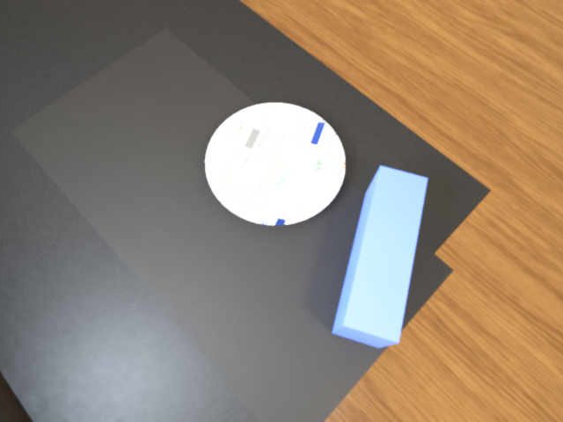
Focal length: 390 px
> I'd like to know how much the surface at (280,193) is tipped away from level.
0°
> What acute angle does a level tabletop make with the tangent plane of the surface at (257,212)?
23°
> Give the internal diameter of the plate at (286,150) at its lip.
22 centimeters
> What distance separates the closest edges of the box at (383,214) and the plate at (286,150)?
4 centimeters
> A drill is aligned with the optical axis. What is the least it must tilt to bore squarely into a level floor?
23°
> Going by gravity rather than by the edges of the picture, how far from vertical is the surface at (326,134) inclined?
64°
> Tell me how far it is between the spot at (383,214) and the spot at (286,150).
21 centimeters
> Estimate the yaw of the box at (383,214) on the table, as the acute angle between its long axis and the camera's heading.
13°
